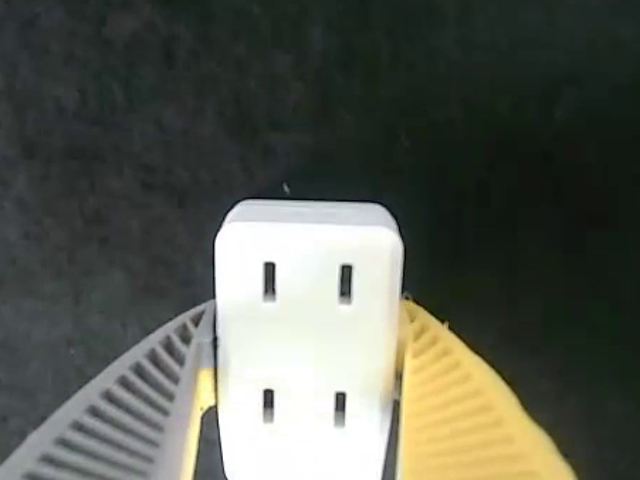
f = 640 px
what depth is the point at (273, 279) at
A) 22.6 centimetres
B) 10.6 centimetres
B) 10.6 centimetres
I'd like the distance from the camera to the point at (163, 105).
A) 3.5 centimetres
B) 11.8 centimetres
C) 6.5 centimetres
B) 11.8 centimetres
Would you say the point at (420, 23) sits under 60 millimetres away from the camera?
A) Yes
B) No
B) No
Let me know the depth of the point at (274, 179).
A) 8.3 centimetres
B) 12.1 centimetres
B) 12.1 centimetres
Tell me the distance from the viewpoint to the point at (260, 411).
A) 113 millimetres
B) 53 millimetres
A) 113 millimetres
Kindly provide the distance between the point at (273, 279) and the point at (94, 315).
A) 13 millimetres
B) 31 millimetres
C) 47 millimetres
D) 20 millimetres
C) 47 millimetres
